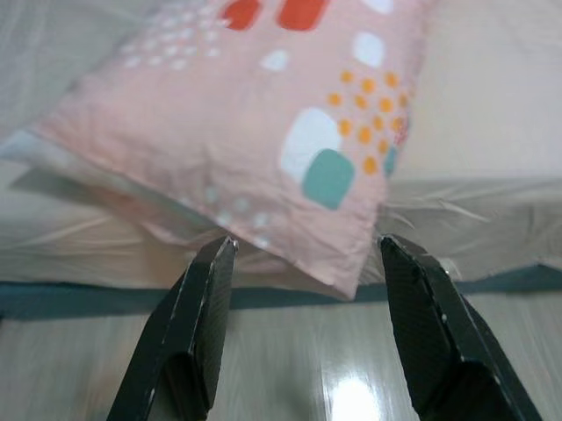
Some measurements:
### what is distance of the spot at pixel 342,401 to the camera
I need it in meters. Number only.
0.663

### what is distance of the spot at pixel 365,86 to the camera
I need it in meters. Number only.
0.338

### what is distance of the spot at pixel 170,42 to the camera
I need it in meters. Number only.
0.377

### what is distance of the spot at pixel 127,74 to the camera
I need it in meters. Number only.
0.369

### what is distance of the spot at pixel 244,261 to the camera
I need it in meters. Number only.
0.379

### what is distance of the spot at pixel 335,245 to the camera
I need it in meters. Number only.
0.313

